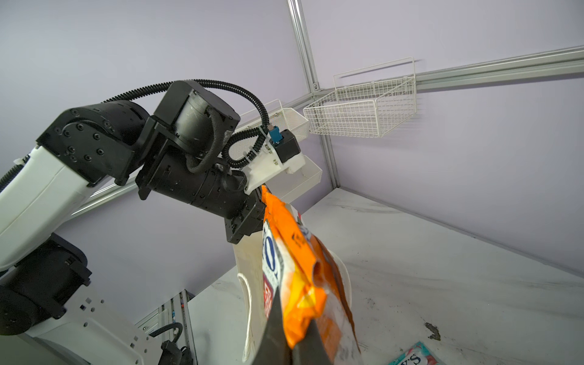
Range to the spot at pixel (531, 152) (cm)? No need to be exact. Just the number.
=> 40
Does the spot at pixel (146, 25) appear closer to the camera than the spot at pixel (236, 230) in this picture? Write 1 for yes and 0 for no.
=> 0
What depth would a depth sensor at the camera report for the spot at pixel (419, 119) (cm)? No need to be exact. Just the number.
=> 54
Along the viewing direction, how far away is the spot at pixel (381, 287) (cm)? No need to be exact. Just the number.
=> 51
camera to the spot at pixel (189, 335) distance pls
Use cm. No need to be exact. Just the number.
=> 57
